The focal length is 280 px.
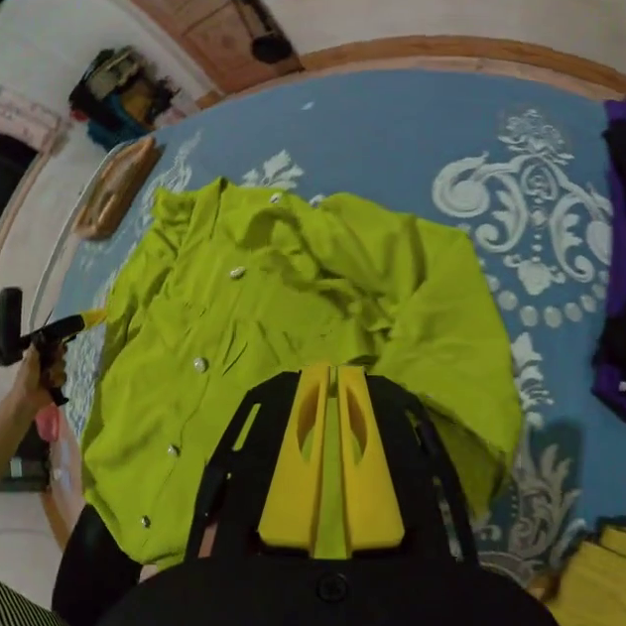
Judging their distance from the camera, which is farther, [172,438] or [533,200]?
[172,438]

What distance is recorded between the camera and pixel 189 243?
0.55 metres

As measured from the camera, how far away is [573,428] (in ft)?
0.61

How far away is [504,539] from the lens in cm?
17.3

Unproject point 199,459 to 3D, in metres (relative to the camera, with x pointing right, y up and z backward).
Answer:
(-0.177, -0.213, -0.363)

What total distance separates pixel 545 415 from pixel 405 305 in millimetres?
194

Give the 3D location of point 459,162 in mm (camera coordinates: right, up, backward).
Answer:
(211, 238, -361)

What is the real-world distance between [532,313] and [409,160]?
294 mm

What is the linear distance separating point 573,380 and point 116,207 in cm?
124.2

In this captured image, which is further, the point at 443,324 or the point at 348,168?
the point at 348,168

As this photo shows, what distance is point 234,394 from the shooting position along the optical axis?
0.38 meters

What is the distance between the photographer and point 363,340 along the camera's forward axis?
1.019ft

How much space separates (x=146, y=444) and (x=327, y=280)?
0.44m

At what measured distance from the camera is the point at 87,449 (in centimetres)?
50.8

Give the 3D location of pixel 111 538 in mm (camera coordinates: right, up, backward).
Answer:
(-481, -470, -395)

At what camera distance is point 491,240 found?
0.989ft

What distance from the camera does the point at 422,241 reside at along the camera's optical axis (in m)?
0.33

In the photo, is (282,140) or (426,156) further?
(282,140)

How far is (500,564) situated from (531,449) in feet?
0.42

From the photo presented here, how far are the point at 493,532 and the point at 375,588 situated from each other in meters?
0.28

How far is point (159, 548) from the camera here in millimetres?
330
